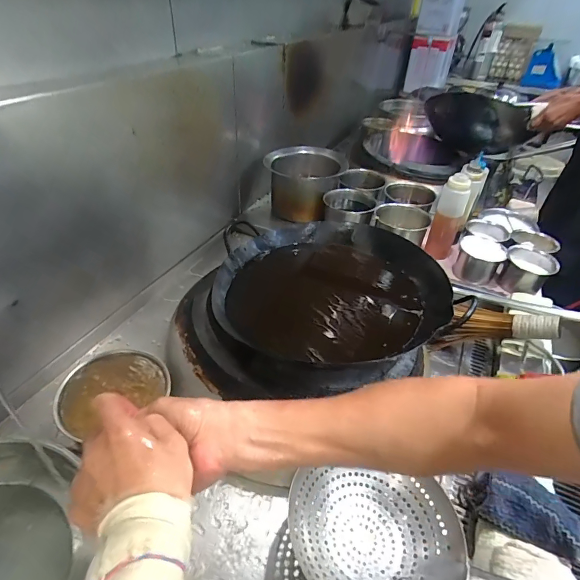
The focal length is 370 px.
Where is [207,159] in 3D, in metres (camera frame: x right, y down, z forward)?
(-0.241, -0.381, 1.088)

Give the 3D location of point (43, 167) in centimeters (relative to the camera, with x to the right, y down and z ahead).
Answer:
(-47.9, -23.9, 72.8)

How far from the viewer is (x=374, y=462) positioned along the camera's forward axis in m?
0.343

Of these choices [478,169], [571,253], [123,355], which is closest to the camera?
[123,355]

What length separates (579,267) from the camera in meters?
1.396

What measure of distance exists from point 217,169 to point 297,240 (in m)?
0.421

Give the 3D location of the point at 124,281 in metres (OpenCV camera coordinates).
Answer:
(-0.408, -0.022, 0.923)

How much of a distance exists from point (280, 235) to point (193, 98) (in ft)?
1.442

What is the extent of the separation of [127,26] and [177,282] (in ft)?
1.961

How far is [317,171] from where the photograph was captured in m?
1.274

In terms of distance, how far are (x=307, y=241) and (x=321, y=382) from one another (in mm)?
380

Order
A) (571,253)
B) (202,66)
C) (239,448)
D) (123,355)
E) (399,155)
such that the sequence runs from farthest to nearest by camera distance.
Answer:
(399,155) → (571,253) → (202,66) → (123,355) → (239,448)

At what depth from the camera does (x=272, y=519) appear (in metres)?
0.579

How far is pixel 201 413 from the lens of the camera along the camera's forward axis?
36.3 centimetres

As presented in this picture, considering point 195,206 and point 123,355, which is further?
point 195,206

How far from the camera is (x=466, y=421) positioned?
0.328m

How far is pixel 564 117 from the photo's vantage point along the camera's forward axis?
1268 millimetres

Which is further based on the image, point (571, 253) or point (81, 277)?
point (571, 253)

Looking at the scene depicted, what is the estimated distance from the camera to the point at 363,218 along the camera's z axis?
1.072 metres

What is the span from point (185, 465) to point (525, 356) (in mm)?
741

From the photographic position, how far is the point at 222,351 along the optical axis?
0.625m

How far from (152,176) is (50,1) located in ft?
1.329

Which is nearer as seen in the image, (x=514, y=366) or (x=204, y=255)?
(x=514, y=366)
